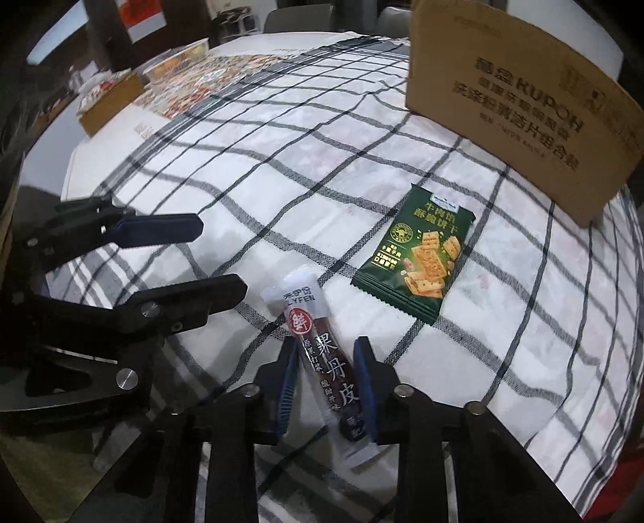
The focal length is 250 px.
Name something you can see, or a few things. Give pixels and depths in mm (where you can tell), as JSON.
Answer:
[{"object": "green cracker packet", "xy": [422, 249], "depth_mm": 137}, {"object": "food tray", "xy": [177, 64]}, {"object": "small cardboard box", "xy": [108, 104]}, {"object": "long fruit-leather snack stick", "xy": [322, 346], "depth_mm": 118}]

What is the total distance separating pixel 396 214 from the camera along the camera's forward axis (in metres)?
0.154

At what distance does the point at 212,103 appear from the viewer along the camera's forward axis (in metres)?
0.283

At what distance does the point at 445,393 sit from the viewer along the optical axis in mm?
113

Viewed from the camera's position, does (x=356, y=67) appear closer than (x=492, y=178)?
No

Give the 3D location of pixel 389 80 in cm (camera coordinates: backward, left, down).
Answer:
(-26.1, -8.9, -27.8)

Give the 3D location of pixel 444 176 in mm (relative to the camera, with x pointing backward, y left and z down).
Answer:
(-174, -97, -82)

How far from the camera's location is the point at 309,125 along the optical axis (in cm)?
21.7

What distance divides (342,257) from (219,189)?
0.412 ft

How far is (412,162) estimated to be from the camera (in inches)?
7.21

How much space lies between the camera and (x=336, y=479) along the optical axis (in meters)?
0.099

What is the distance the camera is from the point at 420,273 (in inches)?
5.22

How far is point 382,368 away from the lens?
0.306 ft

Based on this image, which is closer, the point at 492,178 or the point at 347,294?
the point at 347,294

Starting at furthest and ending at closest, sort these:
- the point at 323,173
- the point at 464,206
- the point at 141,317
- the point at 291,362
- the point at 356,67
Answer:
the point at 356,67, the point at 323,173, the point at 464,206, the point at 291,362, the point at 141,317

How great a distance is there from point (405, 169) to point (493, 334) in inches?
5.45

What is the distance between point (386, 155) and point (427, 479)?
214mm

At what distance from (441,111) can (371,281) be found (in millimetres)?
199
